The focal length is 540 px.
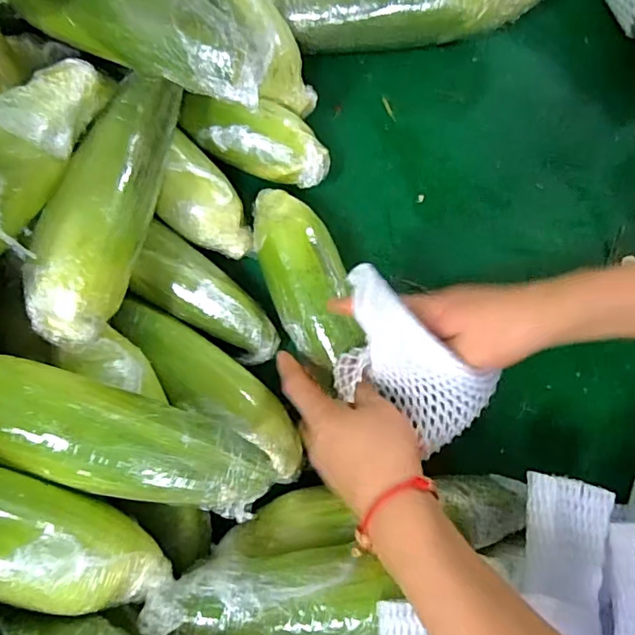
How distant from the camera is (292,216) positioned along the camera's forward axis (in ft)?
1.435

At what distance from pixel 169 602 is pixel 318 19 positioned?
0.475 meters

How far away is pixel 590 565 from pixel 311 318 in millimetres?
253

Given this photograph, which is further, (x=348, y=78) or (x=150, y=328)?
(x=348, y=78)

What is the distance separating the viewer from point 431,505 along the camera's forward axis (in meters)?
0.292

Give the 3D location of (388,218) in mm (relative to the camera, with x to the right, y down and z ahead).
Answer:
(66, -91, 493)

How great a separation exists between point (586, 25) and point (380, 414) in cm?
45.6

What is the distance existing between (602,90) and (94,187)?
0.485 metres

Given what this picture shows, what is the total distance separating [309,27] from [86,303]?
0.328 meters

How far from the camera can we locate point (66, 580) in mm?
290

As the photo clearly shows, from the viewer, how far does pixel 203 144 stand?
1.514 ft

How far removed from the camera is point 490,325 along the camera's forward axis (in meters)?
0.361

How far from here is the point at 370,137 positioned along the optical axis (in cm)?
50.5

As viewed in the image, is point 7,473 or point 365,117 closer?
point 7,473

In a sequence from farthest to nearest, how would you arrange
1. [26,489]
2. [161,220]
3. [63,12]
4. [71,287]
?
1. [161,220]
2. [63,12]
3. [71,287]
4. [26,489]

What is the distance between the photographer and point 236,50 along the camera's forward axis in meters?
0.341

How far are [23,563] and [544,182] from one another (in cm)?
50.3

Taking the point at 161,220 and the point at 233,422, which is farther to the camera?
the point at 161,220

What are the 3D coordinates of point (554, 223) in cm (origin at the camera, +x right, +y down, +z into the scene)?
(22.0, -8.7, 49.8)

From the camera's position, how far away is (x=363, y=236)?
0.492 m

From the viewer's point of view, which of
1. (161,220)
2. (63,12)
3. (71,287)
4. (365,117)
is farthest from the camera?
(365,117)

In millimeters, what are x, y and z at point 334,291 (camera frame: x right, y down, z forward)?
(13, -20, 410)

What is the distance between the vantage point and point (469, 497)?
38.7 cm
